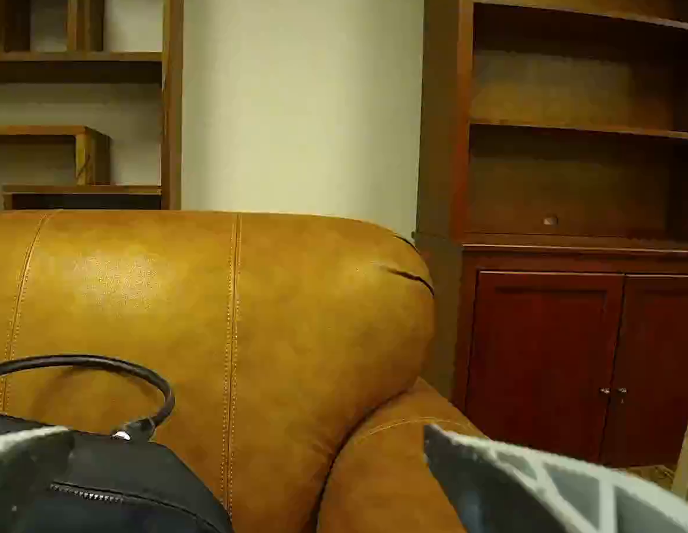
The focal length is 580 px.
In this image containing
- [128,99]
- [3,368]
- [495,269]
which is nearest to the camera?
[3,368]

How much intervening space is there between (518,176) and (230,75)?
3.212 ft

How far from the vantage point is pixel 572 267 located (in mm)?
1546

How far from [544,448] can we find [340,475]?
1.10 m

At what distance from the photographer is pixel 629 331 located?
62.89 inches

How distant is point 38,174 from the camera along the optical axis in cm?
167.3

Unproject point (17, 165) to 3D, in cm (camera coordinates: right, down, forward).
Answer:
(-102.3, -33.3, 165.8)

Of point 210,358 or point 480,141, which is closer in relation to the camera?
point 210,358

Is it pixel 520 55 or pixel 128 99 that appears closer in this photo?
pixel 128 99

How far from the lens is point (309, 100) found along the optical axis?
1.79 meters

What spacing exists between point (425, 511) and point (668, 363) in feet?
4.47

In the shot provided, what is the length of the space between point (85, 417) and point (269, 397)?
0.23 m

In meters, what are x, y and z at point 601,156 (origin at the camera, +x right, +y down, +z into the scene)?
(0.860, -0.366, 1.959)

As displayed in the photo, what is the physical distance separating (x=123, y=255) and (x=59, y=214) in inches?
6.00

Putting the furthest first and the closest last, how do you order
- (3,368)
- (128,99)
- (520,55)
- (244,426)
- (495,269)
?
(520,55) > (128,99) > (495,269) > (244,426) > (3,368)

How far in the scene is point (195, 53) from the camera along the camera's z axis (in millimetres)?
1710

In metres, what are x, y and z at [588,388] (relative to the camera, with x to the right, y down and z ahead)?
(0.675, 0.327, 1.601)

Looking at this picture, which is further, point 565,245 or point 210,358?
point 565,245

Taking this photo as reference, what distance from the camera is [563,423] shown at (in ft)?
5.27

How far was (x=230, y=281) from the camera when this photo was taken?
0.75 meters

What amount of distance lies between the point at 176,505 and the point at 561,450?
59.25 inches

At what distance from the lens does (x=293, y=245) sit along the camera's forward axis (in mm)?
803

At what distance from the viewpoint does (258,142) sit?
1.78 metres
